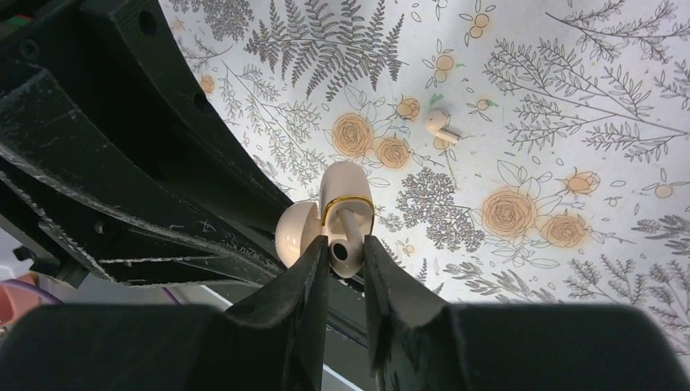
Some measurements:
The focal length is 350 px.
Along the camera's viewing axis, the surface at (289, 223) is 144 mm out.
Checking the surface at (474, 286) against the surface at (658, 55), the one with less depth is the surface at (658, 55).
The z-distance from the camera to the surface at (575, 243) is 266 mm.
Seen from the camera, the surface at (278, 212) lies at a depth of 161 mm.
